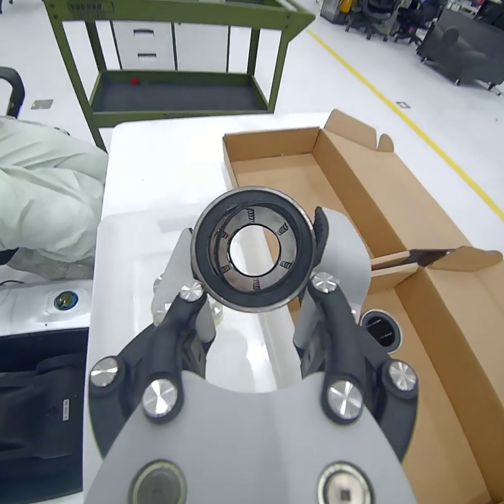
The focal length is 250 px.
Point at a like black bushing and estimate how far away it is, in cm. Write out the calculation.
Pixel: (379, 330)
Endpoints: (366, 311), (399, 344)
Apparent span = √((399 - 366)² + (344 - 311)²) = 47 px
Actual span ≈ 5.1 cm
Depth = focal length × actual span / apparent span = 250 × 5.1 / 47 = 27.1 cm
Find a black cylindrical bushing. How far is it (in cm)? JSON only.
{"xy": [254, 249], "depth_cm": 35.5}
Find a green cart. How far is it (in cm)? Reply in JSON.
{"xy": [183, 12], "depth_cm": 63.0}
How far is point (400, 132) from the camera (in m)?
1.895
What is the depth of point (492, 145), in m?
2.082
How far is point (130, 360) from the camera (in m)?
0.073
